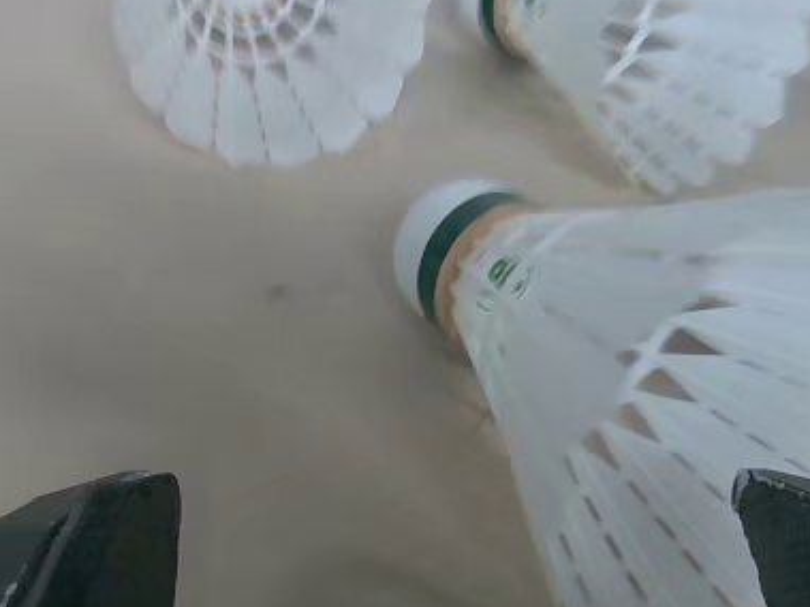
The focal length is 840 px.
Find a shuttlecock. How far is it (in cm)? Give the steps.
Location: (268, 22)
Endpoints: (116, 36), (422, 36)
Span in pixels = 422 - 116 = 306 px
True span ≈ 6.9 cm
Depth = focal length * true span / span in pixels = 840 * 6.9 / 306 = 18.9 cm
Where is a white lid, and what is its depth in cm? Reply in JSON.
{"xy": [443, 199], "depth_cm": 14.3}
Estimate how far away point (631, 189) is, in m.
0.185
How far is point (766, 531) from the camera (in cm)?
9.5
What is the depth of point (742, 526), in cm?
10.2
